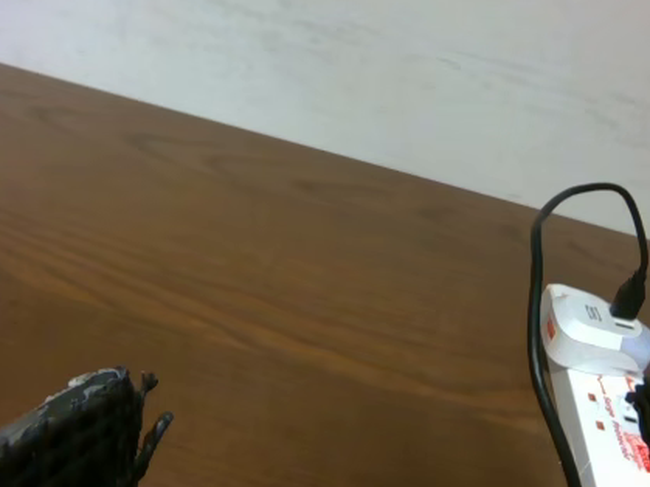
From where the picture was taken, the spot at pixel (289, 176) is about 54.9 cm away.
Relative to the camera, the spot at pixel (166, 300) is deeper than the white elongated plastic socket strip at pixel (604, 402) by 6.2 cm.
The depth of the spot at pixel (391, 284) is 41.0 cm.
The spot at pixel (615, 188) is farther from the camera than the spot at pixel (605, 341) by 24.6 cm.
